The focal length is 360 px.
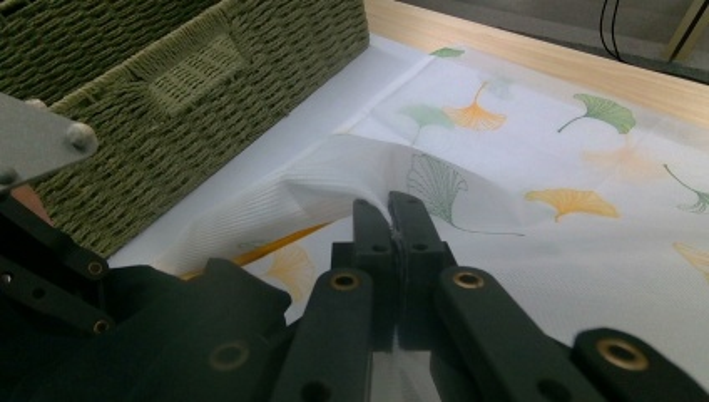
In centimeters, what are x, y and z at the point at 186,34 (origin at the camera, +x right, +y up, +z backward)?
(-12.8, 12.7, -27.5)

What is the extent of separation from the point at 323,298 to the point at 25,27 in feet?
1.719

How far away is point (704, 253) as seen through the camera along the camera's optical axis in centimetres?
22.7

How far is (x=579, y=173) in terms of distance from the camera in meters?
0.275

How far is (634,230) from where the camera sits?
9.57 inches

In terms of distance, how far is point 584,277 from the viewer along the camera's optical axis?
0.763 ft

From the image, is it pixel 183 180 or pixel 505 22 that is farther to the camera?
pixel 505 22

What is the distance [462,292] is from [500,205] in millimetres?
223

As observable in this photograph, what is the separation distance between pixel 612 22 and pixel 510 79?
1.296m

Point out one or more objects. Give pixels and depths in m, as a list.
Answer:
- thin white cloth (535, 185): 0.276 m

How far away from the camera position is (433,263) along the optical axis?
0.265 feet

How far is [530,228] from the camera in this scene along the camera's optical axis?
25.7cm

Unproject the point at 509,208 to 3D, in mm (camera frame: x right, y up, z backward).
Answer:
(115, -6, -269)

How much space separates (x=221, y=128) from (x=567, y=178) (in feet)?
0.962

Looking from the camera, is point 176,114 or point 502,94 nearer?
point 176,114

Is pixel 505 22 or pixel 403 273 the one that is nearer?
pixel 403 273

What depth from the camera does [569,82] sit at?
32.9 centimetres

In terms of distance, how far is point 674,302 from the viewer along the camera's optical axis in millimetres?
215
